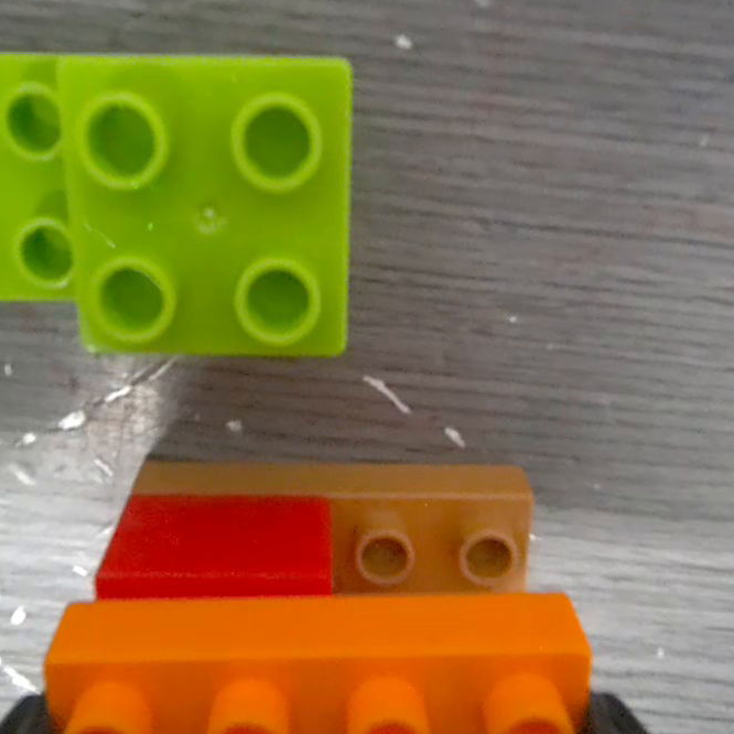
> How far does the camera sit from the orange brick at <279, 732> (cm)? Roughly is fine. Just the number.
8
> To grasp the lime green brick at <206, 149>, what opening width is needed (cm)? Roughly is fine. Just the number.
3
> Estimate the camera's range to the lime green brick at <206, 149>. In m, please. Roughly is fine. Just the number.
0.08
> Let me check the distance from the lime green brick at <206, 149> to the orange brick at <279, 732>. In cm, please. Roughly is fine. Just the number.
6
